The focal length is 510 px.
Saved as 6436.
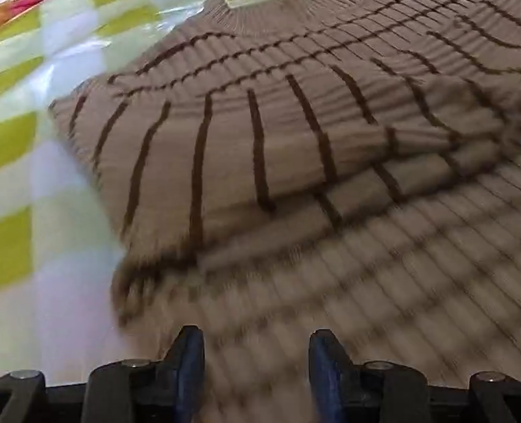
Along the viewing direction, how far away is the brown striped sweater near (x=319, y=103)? 26.9 centimeters
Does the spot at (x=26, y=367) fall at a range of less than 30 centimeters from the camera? yes
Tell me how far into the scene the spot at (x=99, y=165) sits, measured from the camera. 26.6 centimeters
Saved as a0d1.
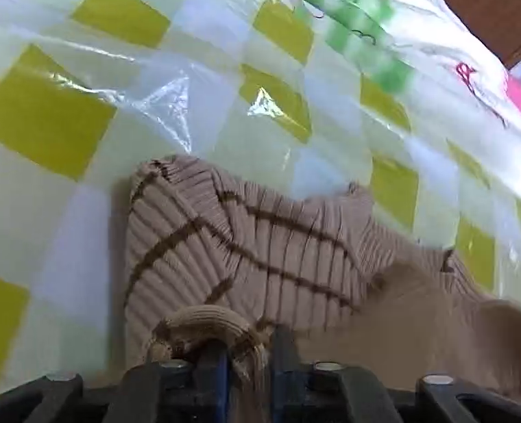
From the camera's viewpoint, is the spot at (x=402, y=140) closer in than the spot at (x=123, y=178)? no
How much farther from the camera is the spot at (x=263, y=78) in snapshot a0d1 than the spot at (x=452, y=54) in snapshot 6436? 4.5 centimeters
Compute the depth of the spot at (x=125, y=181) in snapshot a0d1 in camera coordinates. 21.8 centimeters
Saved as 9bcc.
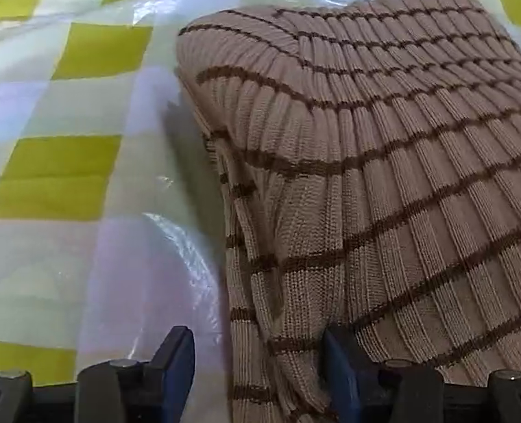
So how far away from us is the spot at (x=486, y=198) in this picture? 15.6 centimeters
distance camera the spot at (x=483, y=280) 13.9 centimeters
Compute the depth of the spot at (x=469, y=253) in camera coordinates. 14.4 centimeters
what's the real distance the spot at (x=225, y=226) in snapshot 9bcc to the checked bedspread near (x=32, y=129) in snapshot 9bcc 12.0 centimeters
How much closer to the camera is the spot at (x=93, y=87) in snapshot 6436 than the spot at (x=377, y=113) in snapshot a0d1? 9.7 centimeters
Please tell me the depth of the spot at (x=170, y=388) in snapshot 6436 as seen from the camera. 10.0 centimeters
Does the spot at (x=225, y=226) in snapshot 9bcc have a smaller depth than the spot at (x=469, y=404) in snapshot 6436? no
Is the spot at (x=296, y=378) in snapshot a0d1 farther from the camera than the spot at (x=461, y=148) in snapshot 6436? no
